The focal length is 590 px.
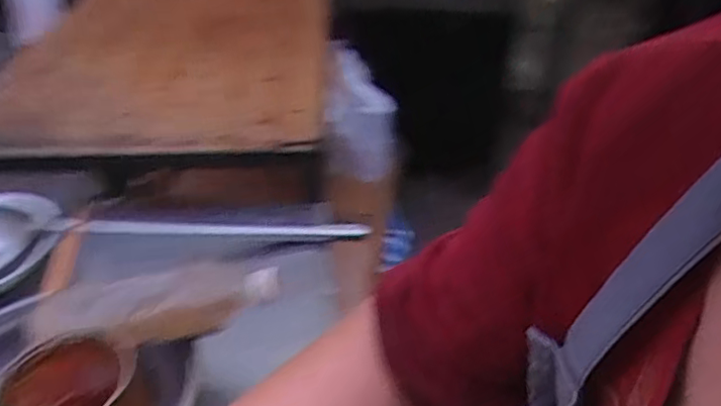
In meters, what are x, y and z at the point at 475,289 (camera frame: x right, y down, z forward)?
(0.058, 0.044, 0.301)

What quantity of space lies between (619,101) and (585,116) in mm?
17

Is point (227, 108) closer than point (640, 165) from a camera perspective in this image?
No

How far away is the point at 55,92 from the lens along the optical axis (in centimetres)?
94.8

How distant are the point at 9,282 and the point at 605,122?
0.633 metres

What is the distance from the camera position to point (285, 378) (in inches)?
15.40

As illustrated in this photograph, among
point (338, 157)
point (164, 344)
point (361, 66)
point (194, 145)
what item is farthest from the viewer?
point (361, 66)

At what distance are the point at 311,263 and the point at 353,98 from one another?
0.630m

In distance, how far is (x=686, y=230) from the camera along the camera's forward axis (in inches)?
8.05

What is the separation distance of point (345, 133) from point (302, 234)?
0.528m

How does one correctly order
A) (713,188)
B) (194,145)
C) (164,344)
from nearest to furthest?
(713,188) → (164,344) → (194,145)

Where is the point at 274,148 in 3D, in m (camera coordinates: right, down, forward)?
(-0.115, -0.072, 0.789)

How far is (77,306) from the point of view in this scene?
54.0cm

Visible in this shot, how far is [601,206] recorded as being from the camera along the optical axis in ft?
0.800

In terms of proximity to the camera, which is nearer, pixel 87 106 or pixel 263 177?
pixel 263 177

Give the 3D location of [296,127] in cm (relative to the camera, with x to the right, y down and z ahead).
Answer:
(-10.0, -11.8, 92.4)

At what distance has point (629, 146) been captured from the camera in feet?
0.768

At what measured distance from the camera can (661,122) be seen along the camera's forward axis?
0.738 feet

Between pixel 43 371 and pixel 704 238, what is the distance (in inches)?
19.72

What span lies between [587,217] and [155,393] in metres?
0.440

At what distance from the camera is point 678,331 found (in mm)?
215

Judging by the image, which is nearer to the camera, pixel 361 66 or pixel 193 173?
pixel 193 173

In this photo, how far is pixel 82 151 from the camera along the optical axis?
0.771 metres
